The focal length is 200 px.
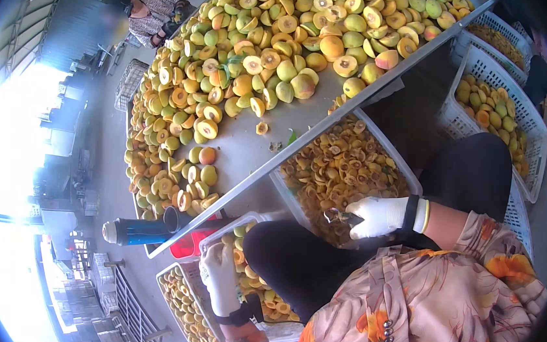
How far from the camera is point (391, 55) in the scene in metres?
0.322

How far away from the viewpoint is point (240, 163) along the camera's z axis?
57.6cm

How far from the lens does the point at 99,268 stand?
200.3 cm

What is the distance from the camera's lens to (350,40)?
1.303 feet

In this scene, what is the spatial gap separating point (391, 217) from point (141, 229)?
0.714m

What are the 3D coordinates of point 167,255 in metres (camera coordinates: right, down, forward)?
(-0.855, 0.682, 1.353)

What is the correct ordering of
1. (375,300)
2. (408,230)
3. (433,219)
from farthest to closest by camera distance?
(408,230) → (433,219) → (375,300)

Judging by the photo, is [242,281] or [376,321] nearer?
[376,321]

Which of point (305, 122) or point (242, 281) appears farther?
point (242, 281)

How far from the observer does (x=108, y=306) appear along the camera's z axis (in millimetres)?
1888

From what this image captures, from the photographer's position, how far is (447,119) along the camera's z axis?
1.596 feet

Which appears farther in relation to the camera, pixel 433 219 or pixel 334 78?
pixel 334 78

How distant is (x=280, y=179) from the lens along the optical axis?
2.255 ft

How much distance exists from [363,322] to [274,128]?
1.591 feet

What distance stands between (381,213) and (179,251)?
0.962m

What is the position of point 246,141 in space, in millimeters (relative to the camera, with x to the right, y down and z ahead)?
(-78, -84, 570)

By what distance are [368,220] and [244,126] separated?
1.393 ft

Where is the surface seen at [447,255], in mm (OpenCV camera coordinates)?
(248, 119, 182)

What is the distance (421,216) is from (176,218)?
673mm

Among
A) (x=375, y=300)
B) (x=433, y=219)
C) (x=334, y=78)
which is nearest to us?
(x=375, y=300)

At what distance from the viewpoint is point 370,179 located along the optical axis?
532 mm

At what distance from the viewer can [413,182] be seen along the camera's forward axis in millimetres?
442

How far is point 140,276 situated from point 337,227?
7.289 ft
